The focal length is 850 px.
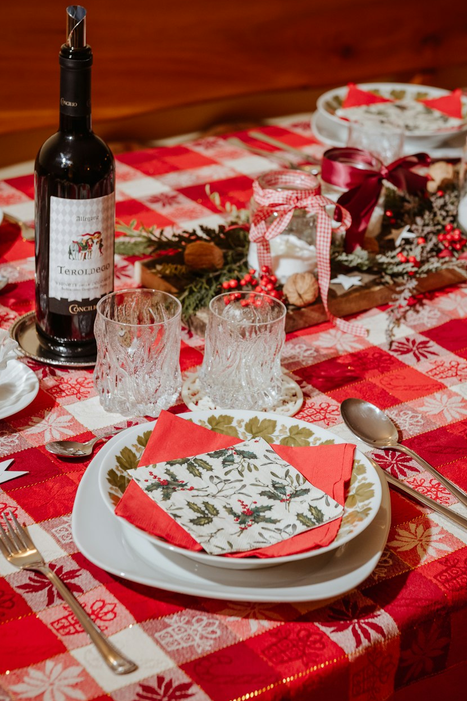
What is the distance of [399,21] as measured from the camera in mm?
2835

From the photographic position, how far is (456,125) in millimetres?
1657

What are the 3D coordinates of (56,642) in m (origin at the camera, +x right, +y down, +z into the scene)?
(-0.13, 0.21, 0.63)

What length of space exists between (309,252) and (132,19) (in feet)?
4.84

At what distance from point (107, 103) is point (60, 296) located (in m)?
1.60

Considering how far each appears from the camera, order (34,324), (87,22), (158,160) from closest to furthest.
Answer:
(34,324)
(158,160)
(87,22)

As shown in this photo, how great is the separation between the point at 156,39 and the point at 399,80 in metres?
1.07

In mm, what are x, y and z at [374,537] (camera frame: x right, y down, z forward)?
(118, 156, 716)

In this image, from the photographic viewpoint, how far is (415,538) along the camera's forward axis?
2.48ft

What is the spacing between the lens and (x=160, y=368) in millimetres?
899

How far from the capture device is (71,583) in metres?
0.69

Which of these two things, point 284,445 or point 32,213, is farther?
point 32,213

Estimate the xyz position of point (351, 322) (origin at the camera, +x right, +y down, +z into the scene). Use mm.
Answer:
(158, -38, 1143)

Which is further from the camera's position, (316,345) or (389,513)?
(316,345)

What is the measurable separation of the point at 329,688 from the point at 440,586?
134 millimetres

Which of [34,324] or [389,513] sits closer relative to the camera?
[389,513]

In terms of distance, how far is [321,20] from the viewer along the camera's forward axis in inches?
105

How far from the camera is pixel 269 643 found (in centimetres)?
64

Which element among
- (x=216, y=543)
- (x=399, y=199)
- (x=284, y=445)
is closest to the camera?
(x=216, y=543)

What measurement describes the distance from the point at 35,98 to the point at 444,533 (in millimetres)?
1879

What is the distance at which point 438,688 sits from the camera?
0.74 meters

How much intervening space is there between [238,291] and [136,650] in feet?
1.77

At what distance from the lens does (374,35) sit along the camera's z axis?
9.19 ft
